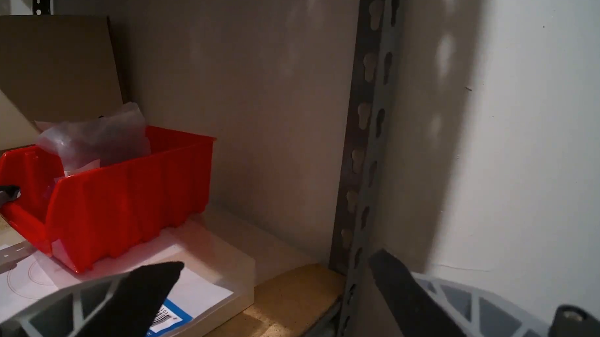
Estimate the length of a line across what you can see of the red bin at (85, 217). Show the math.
Actual size ≈ 16.6 cm
Opposite edges: (4, 217), (209, 183)
Size in pixels = √((209 - 4)² + (217 - 183)²) = 208 px
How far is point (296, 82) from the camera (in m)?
0.297
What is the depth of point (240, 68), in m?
0.339
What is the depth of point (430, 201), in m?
0.250
